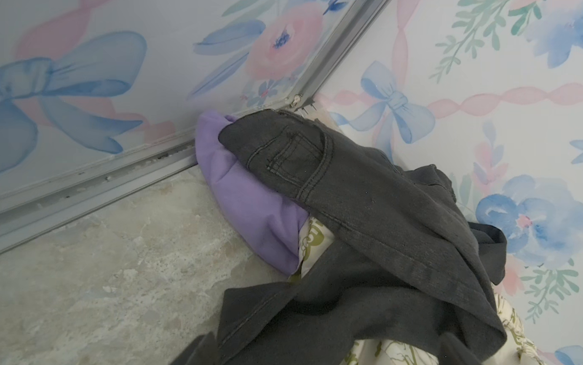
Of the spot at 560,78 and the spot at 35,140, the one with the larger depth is the spot at 560,78.
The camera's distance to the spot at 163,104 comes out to 30.3 centimetres.
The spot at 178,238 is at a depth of 25.9 centimetres.
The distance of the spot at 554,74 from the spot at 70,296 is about 53.6 centimetres.
